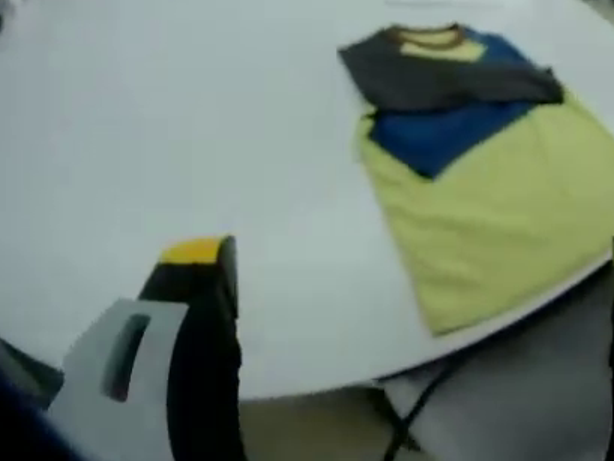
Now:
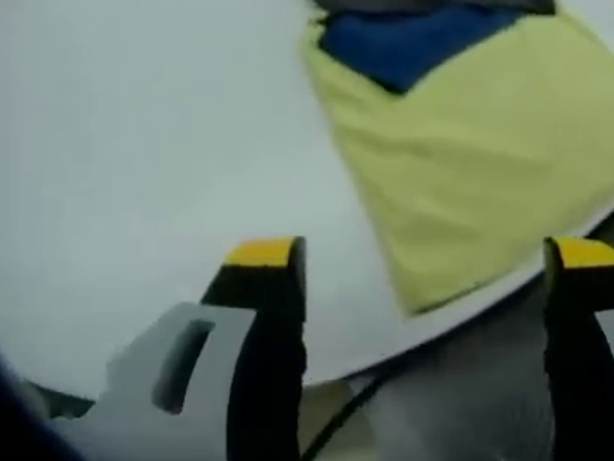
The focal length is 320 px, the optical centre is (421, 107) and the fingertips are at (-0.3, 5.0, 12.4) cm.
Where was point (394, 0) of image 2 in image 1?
[428, 98]
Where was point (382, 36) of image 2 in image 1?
[418, 131]
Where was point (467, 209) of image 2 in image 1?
[479, 266]
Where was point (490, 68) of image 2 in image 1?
[503, 157]
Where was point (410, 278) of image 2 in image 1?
[433, 312]
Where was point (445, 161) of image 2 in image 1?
[465, 233]
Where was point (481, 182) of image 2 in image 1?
[490, 247]
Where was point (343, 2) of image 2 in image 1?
[387, 100]
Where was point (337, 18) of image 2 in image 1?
[383, 115]
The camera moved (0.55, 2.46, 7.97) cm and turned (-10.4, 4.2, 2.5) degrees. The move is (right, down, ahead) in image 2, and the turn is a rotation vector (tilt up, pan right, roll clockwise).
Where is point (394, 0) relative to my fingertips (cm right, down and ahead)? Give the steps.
Match in image 1: (428, 98)
Lens distortion: too large to triangulate
Depth ≈ 31.1 cm
Right of the camera ≈ -2.8 cm
Down from the camera ≈ -10.8 cm
Offset = (right, down, depth) − fingertips = (-2.8, -10.8, 31.1) − (-0.3, 5.0, 12.4) = (-2.5, -15.8, 18.7) cm
Between the fingers? no
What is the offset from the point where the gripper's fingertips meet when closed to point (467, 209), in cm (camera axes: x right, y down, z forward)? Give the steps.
Match in image 1: (479, 266)
Lens distortion: too large to triangulate
Depth ≈ 19.4 cm
Right of the camera ≈ 2.9 cm
Down from the camera ≈ 6.5 cm
Offset = (right, down, depth) − fingertips = (2.9, 6.5, 19.4) − (-0.3, 5.0, 12.4) = (3.2, 1.5, 7.0) cm
Between the fingers? no
